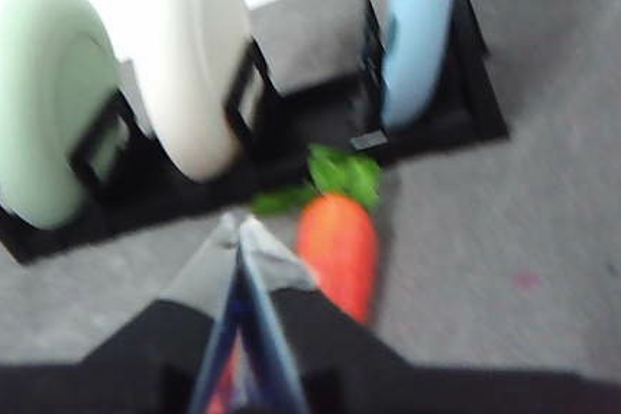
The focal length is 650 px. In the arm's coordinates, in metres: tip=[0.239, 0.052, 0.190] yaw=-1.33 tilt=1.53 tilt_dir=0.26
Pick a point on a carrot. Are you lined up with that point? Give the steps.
Carrot: at (340, 248)
Going straight down, the gripper lands: below the image
Gap right in the image ≈ 0.000 m
Gap up in the image ≈ 0.170 m
Image right, in the arm's axes = (cos(yaw), sin(yaw)) = (cos(-1.33), sin(-1.33)) = (0.238, -0.971)
Image up, in the arm's axes = (-sin(yaw), cos(yaw)) = (0.971, 0.238)
Move = gap right · image right + gap up · image up = 0.000 · (0.238, -0.971) + 0.170 · (0.971, 0.238) = (0.165, 0.040) m
New position = tip + move = (0.239, 0.052) + (0.165, 0.040) = (0.404, 0.092) m
Distance to move = √(0.165² + 0.040²) = 0.170 m
Lined up (within 0.02 m)? 0.170 ≥ 0.02, so no
